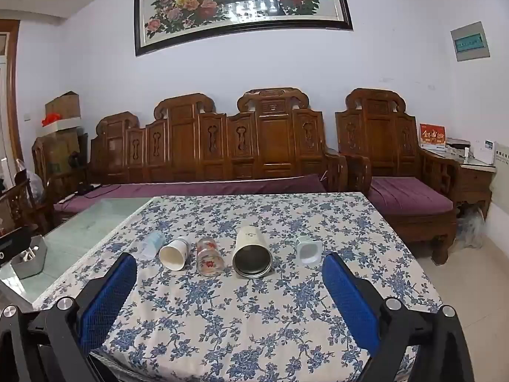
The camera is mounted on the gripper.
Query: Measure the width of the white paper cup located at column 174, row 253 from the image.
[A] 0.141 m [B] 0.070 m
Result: B
